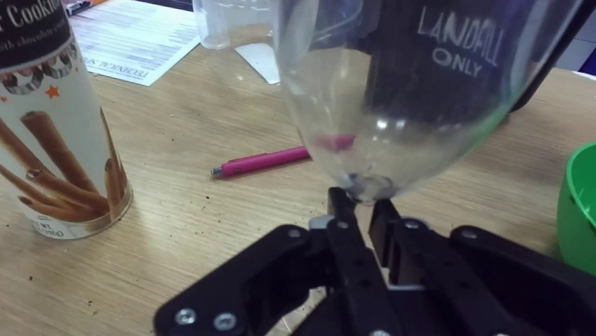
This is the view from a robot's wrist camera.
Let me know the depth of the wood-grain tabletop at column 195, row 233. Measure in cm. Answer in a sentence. In this image, the depth of the wood-grain tabletop at column 195, row 233 is roughly 25.7 centimetres.
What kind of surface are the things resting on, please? A light wood-grain tabletop
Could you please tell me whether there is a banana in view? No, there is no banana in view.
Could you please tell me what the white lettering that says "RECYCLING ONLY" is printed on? It says "LANDFILL ONLY", on something black
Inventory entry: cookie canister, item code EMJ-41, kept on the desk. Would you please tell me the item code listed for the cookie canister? The item code listed for the cookie canister is EMJ-41.
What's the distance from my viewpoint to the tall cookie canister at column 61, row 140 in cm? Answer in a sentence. The distance between the lens and the tall cookie canister at column 61, row 140 is 19.9 centimetres.
